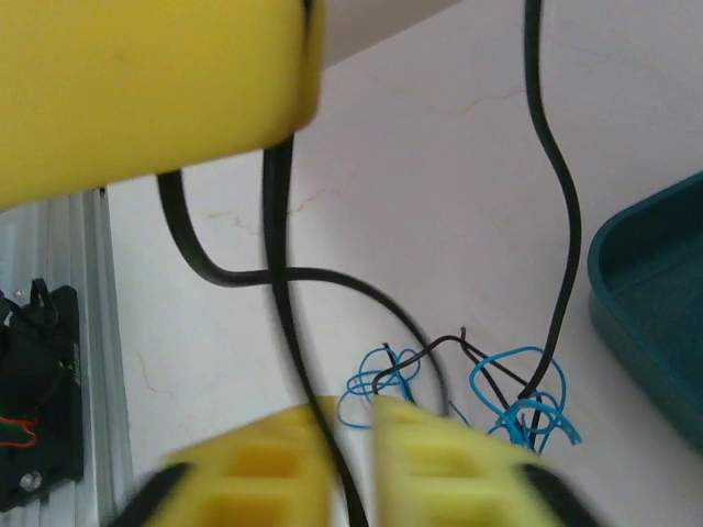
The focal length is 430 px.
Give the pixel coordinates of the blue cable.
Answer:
(516, 415)

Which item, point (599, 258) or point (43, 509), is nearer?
point (599, 258)

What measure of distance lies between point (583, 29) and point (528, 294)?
13.07 inches

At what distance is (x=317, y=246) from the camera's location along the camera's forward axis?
0.394m

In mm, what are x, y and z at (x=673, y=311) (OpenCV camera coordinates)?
(215, 32, 283)

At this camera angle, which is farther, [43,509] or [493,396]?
[43,509]

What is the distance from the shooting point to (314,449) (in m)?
0.072

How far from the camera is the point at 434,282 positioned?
344 millimetres

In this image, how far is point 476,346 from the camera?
0.308m

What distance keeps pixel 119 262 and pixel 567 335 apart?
42.4 centimetres

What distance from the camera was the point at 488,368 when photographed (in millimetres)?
297

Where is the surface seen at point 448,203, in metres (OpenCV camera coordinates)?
(0.088, -0.053, 0.382)

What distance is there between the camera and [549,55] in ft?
1.479

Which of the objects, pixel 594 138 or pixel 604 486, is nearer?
pixel 604 486

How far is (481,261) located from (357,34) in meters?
0.417

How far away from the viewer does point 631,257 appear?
29.5cm

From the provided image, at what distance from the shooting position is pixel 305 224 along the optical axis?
412mm

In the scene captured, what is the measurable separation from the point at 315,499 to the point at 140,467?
318 millimetres
